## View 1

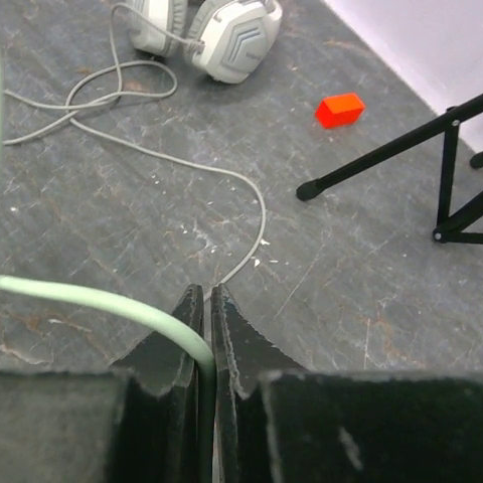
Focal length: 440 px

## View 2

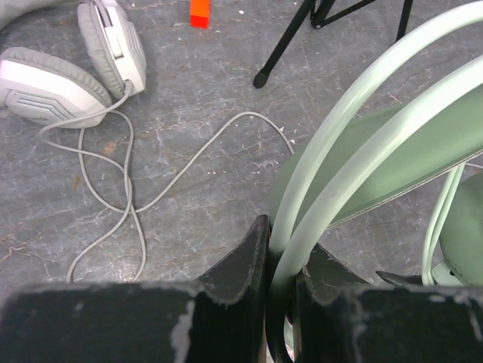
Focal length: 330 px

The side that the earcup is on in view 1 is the left.
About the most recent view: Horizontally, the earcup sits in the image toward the left.
